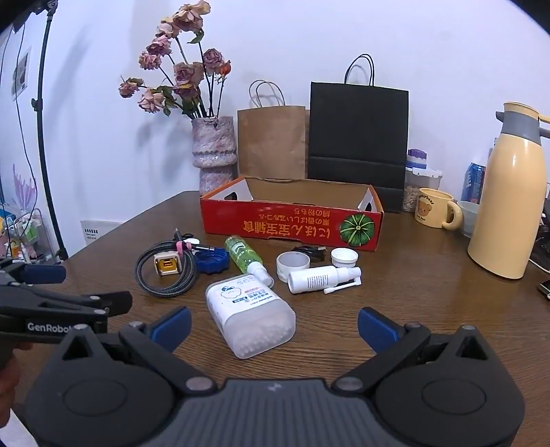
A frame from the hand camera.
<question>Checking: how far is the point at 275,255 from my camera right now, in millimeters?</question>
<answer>417 millimeters.</answer>
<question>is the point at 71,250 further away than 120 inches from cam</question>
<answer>No.</answer>
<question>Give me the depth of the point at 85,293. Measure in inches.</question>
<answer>12 inches.</answer>
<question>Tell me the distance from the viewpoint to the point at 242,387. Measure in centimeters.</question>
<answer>5 centimeters.</answer>
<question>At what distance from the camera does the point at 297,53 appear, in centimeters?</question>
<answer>60 centimeters.</answer>
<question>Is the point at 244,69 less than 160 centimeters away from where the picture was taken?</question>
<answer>Yes.</answer>
